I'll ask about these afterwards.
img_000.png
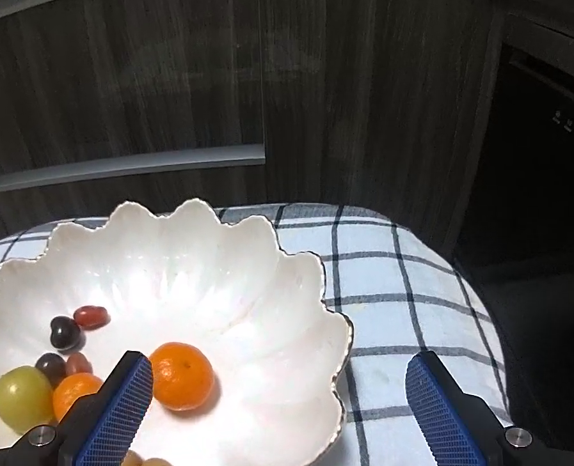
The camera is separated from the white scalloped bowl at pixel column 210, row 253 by 324 mm.
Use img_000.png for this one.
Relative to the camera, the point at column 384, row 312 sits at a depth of 315 mm.
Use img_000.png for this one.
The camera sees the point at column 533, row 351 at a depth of 538 mm.
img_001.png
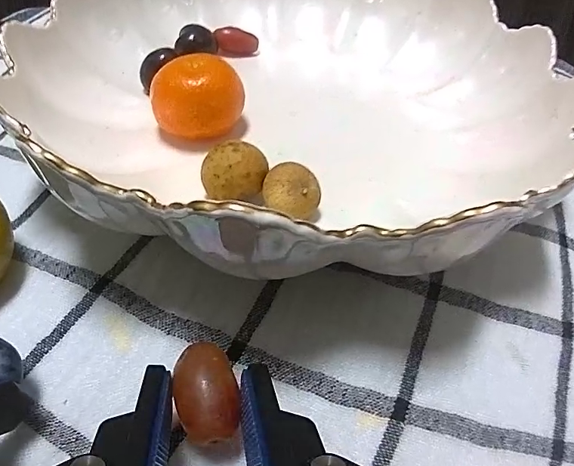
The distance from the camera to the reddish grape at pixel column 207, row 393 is 111 mm.
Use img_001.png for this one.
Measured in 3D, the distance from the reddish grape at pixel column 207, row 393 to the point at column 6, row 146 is 197 mm.
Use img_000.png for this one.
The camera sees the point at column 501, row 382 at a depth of 257 mm.
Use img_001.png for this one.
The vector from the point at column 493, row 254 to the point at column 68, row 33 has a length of 245 mm.
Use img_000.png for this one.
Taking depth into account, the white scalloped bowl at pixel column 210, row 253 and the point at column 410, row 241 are 199 mm apart.
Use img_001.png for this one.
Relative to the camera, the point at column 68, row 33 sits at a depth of 223 mm.
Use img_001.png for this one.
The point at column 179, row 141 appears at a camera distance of 220 mm.
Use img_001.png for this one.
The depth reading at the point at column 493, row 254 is 190 mm.
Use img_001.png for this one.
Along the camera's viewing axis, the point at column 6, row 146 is 222 mm out.
